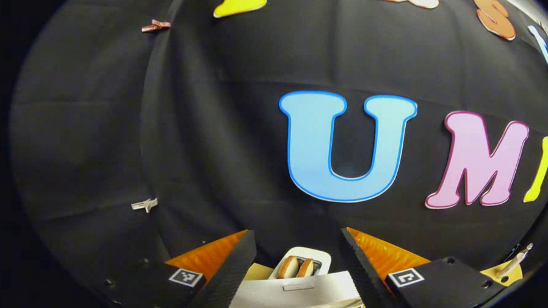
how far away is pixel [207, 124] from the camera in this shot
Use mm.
Pixel [207, 124] sits about 534mm away.

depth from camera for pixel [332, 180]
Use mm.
Approximately 456mm.

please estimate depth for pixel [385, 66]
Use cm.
It's 35.8cm away.

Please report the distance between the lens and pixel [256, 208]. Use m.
About 0.543m.

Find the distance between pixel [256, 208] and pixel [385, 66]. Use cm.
Just about 54.7cm.

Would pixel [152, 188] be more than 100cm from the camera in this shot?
no

